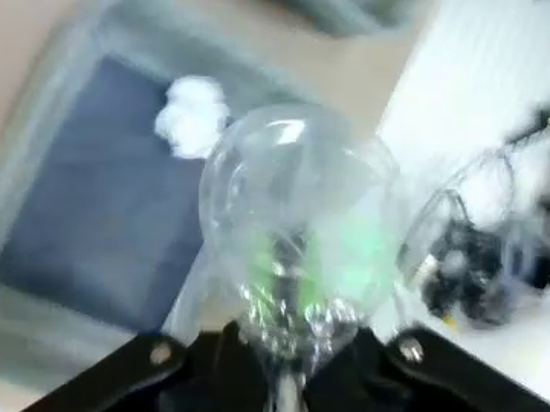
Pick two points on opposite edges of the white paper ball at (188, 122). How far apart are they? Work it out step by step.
Real span: about 6.7 cm
Edge pixels: (170, 151), (215, 79)
Span in pixels = sqrt((215 - 170)^2 + (151 - 79)^2) = 85 px
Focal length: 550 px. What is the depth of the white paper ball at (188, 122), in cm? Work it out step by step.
Distance from the camera = focal length * real span / span in pixels = 550 * 6.7 / 85 = 43.4 cm
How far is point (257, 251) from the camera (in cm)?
11.5
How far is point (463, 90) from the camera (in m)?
0.781
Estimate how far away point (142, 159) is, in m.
0.442
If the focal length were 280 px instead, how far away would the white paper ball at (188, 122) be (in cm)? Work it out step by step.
Distance from the camera = focal length * real span / span in pixels = 280 * 6.7 / 85 = 22.1 cm
